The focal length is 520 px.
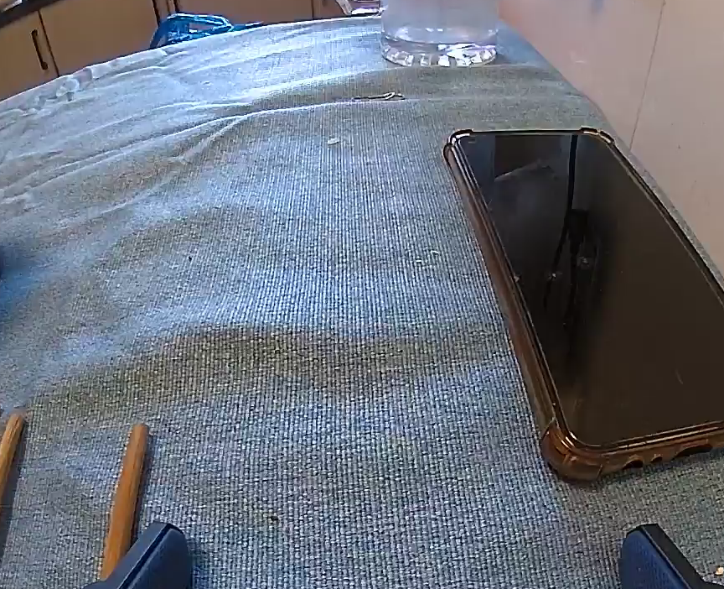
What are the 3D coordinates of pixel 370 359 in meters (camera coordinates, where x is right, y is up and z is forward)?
(0.002, -0.018, 0.139)

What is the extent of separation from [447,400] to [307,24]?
14.09 inches

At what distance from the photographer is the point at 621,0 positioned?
1.326 ft

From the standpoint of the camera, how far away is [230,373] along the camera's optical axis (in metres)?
0.140

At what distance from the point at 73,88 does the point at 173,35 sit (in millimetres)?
445

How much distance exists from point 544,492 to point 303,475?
0.057 metres

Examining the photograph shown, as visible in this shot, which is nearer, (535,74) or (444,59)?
(535,74)

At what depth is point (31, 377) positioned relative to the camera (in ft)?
0.486

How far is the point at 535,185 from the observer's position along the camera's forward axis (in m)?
0.181

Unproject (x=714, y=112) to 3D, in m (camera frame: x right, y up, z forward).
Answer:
(0.258, 0.151, 0.307)

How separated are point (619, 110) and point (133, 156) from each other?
446 millimetres

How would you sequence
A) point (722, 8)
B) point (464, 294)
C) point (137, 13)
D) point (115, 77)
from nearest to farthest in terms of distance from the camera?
point (464, 294) → point (722, 8) → point (115, 77) → point (137, 13)

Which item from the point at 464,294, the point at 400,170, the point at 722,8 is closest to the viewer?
the point at 464,294

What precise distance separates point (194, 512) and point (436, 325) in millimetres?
83

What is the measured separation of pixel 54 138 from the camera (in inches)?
11.39

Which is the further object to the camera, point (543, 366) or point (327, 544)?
point (543, 366)

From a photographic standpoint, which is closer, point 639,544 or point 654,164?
point 639,544

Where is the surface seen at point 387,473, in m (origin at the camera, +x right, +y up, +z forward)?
(0.006, -0.042, 0.116)

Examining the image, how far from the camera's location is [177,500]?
115mm

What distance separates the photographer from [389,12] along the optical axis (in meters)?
0.316

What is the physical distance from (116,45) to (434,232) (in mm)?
1397

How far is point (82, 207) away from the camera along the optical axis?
21.7 centimetres

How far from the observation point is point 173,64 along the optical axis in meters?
0.351
